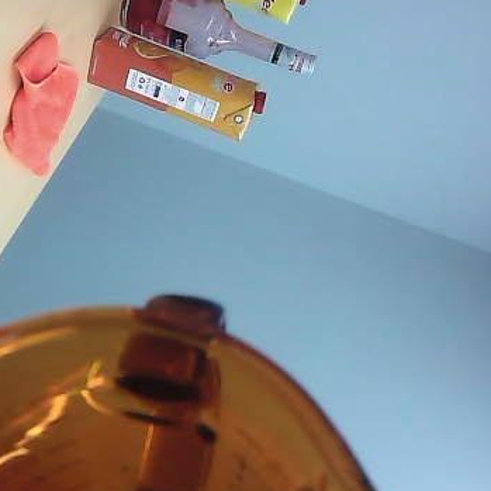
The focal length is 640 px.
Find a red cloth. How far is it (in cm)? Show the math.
Location: (45, 96)
Opposite edges: (31, 169), (52, 33)
Size in the image = sqrt((52 - 31)**2 + (169 - 33)**2) = 138 px
Physical size ~ 16.1 cm
Depth = focal length * physical size / size in the image = 640 * 16.1 / 138 = 74.7 cm
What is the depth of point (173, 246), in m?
2.211
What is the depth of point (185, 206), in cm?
234.3
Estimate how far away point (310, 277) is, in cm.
226.0
